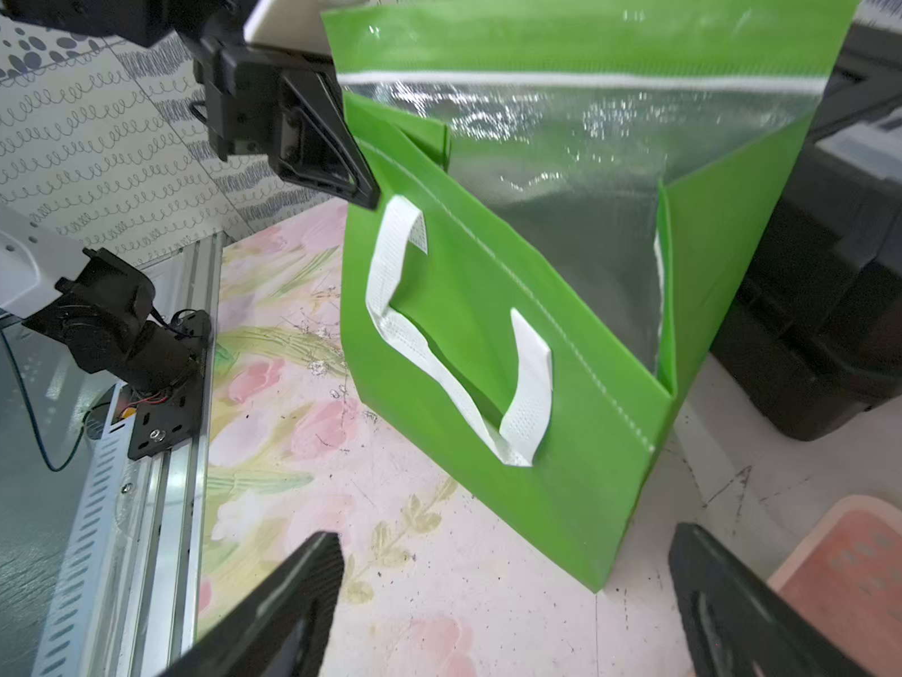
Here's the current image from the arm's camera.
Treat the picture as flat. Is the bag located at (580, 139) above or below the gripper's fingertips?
In the picture, the bag located at (580, 139) is above the gripper's fingertips.
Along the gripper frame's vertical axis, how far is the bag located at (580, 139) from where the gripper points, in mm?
For the arm to point straight at the bag located at (580, 139), its up/down shift in the gripper's frame is 84 millimeters up.
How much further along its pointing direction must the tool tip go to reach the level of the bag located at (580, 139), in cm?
11.7 centimeters more.
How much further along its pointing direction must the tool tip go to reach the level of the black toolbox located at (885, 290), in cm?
11.3 centimeters more.
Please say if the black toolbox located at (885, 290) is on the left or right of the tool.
Going by the photo, right.
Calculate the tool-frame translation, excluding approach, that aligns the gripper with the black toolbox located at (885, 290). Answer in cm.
It's 18.6 centimeters to the right and 2.2 centimeters up.
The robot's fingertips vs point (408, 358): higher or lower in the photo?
In the photo, the robot's fingertips appear lower than point (408, 358).
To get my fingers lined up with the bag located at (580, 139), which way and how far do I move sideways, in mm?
Around 32 millimeters to the right.
